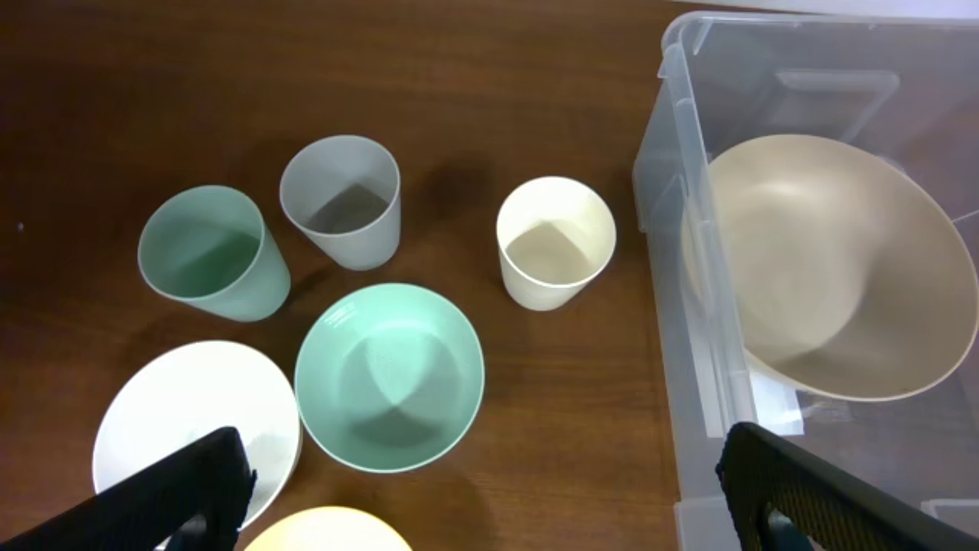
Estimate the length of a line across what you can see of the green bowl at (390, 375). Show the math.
Real size: about 12.1 cm
Edges: (295, 378), (484, 378)
Size in pixels = 484 - 295 = 189 px
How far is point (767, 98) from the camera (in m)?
0.377
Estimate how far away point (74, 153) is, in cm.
42.5
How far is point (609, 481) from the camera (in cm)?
34.0
